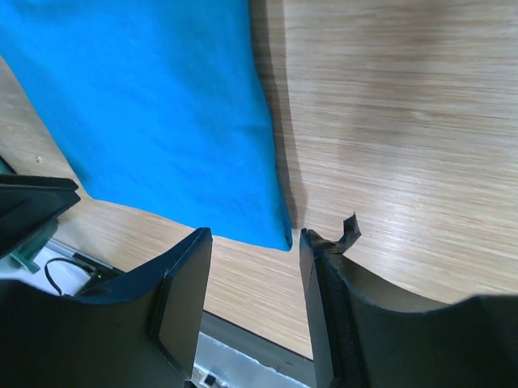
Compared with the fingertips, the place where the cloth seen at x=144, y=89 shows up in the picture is higher.
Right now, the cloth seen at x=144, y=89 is 0.10 metres from the gripper tips.
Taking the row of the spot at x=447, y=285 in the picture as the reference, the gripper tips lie above it.
